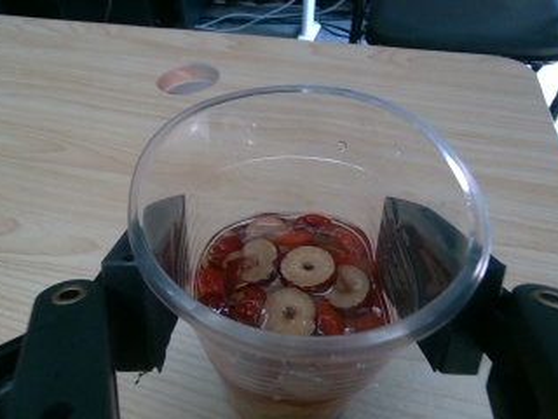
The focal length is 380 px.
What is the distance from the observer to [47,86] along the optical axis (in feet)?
0.95

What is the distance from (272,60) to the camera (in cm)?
31.3

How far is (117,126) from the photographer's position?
0.25 metres

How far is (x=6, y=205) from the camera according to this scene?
0.20 meters

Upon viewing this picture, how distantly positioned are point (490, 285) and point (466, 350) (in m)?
0.01

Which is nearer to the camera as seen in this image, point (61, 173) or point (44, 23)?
point (61, 173)

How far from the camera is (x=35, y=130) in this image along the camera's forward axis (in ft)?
0.82

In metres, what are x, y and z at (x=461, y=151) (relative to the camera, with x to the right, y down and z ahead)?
(0.107, -0.034, 0.233)

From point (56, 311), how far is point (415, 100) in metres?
0.26

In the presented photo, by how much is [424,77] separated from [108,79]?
0.807 ft

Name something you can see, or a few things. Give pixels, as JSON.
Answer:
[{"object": "clear cup", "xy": [307, 243]}]

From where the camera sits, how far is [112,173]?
8.62 inches

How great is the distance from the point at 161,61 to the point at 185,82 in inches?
1.81

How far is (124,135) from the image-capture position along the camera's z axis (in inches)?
9.63

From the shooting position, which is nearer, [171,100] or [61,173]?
[61,173]

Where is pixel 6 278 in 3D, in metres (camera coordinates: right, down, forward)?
(-0.130, 0.033, 0.169)

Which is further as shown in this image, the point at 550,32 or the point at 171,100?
the point at 550,32

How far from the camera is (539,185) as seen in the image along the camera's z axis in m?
0.21
